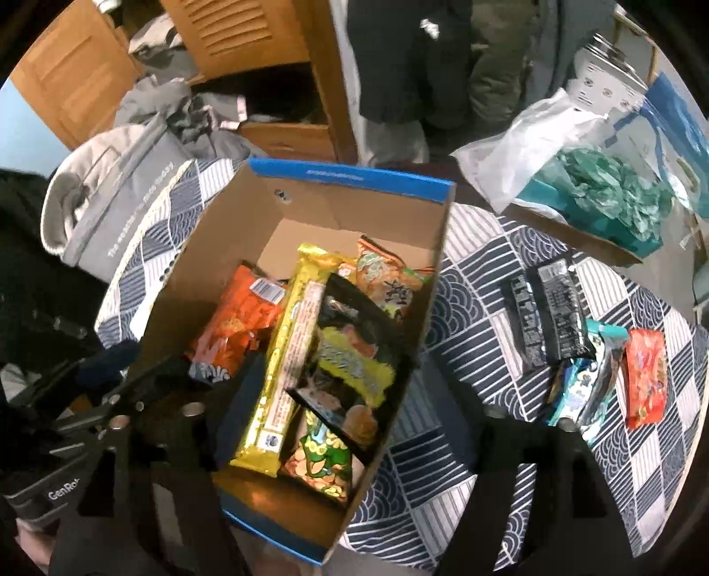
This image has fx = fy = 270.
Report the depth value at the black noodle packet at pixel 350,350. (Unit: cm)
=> 16.2
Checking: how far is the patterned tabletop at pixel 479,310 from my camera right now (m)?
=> 0.248
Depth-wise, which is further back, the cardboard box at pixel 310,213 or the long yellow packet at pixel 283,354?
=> cardboard box
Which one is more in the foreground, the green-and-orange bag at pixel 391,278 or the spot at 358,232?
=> green-and-orange bag at pixel 391,278
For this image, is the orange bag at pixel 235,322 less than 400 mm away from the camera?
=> Yes.
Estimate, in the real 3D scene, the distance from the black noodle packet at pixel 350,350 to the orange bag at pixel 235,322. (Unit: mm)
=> 119
